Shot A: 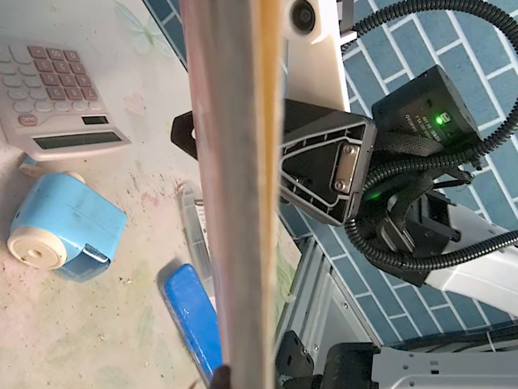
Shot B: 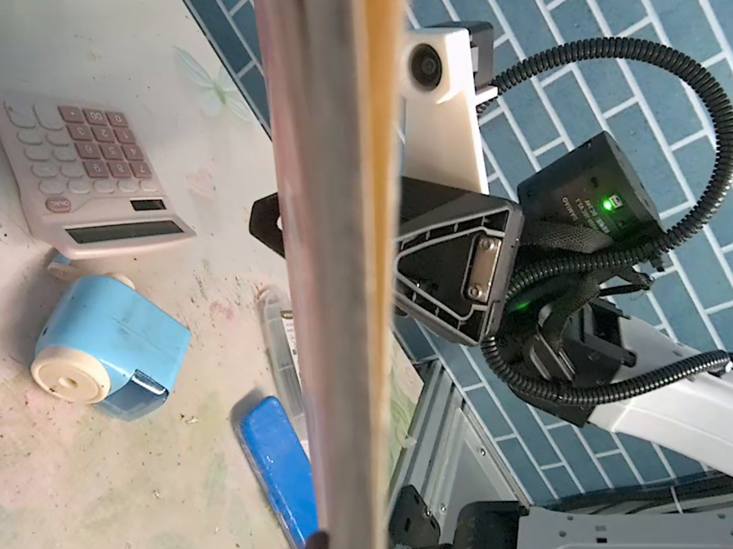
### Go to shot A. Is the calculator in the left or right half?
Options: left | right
left

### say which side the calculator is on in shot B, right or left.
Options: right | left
left

